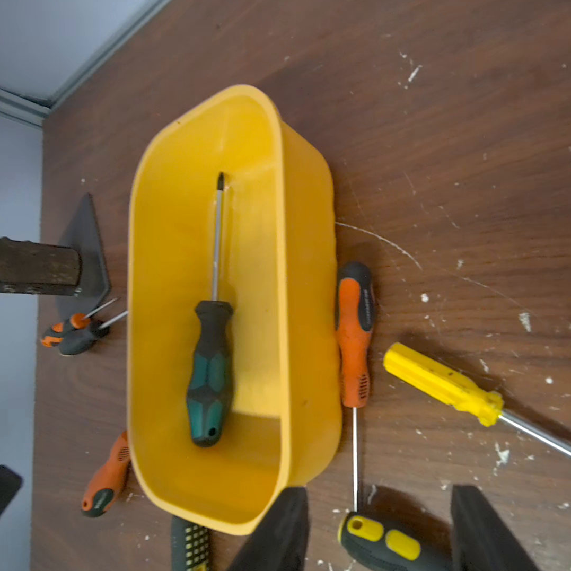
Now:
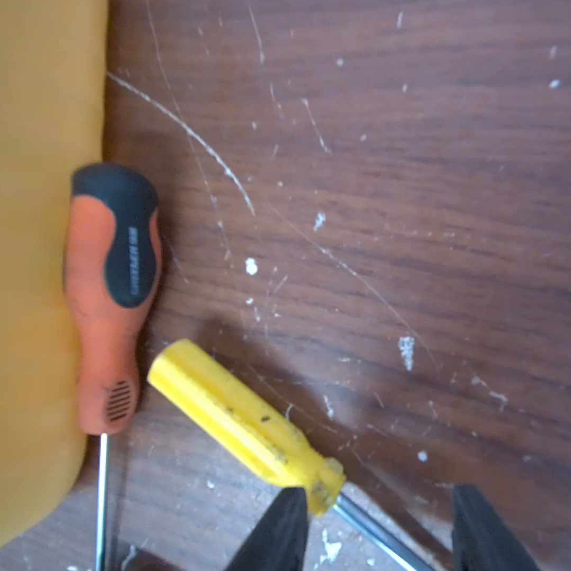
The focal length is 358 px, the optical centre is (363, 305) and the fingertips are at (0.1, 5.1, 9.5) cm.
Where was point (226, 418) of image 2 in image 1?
[430, 375]
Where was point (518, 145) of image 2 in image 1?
[563, 197]
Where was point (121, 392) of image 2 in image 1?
[364, 381]
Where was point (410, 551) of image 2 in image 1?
[554, 441]
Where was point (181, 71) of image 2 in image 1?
[371, 210]
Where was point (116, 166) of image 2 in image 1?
[355, 262]
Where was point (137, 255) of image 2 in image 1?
[368, 303]
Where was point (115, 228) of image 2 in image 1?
[360, 291]
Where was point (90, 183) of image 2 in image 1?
[347, 272]
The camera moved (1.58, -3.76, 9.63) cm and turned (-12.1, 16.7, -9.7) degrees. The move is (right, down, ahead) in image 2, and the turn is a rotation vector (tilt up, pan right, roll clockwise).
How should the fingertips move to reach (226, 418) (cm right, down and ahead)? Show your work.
Match in image 1: (430, 375)
Lens distortion: small
With the camera's turn undone = (430, 375) rotated by (12.1, -16.7, 9.7) degrees = (319, 299)
Parallax in y = 299 - 418 = -119 px
Pixels from centre = 299 - 305 = -6 px
Depth = (focal length · move down - pixels from centre · move ahead) / parallax = (358 · (-3.76) - (-6) · 9.63) / (-119) = (-1346.08 - (-57.78)) / (-119) = -1288.3 / (-119) = 10.8 cm
Right of the camera ≈ -4.1 cm
Down from the camera ≈ 3.2 cm
From the fingertips = (right, down, depth) - fingertips = (-4.1, 3.2, 10.8) - (0.1, 5.1, 9.5) = (-4.2, -1.9, 1.3) cm
Between the fingers? no
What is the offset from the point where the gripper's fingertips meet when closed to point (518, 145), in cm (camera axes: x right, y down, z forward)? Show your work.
Match in image 1: (563, 197)
Lens distortion: small
With the camera's turn undone = (563, 197) rotated by (12.1, -16.7, 9.7) degrees = (472, 153)
Parallax in x = 472 - 518 = -46 px
Pixels from centre = 472 - 363 = 109 px
Depth = (focal length · move right - pixels from centre · move ahead) / parallax = (358 · 1.58 - 109 · 9.63) / (-46) = (565.64 - 1049.67) / (-46) = -484.03 / (-46) = 10.5 cm
Right of the camera ≈ 4.6 cm
Down from the camera ≈ -4.4 cm
From the fingertips = (right, down, depth) - fingertips = (4.6, -4.4, 10.5) - (0.1, 5.1, 9.5) = (4.5, -9.5, 1.0) cm
Between the fingers? no
